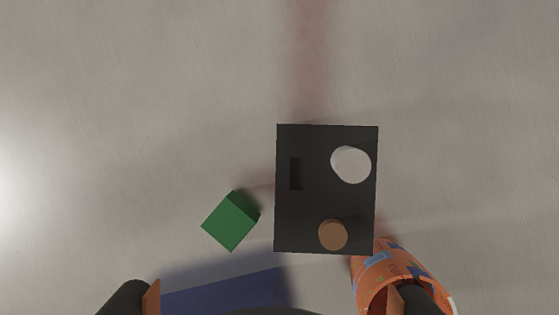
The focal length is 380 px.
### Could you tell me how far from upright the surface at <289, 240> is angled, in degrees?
about 90 degrees

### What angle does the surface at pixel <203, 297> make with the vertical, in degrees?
about 0 degrees

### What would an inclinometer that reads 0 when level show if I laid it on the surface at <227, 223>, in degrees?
about 0 degrees

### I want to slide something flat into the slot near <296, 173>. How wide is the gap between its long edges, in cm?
about 0.7 cm

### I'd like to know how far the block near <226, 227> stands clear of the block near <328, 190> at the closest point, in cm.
about 1.3 cm

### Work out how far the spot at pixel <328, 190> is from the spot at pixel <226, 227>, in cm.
about 8.0 cm

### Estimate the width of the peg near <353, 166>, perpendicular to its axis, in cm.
about 1.6 cm

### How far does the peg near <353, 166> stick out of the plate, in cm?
about 3.0 cm

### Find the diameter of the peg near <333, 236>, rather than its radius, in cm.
about 1.4 cm

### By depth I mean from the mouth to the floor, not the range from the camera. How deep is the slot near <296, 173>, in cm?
about 0.4 cm

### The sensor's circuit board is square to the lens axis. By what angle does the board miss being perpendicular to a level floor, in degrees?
about 85 degrees

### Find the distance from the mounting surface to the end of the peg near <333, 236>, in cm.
about 0.9 cm

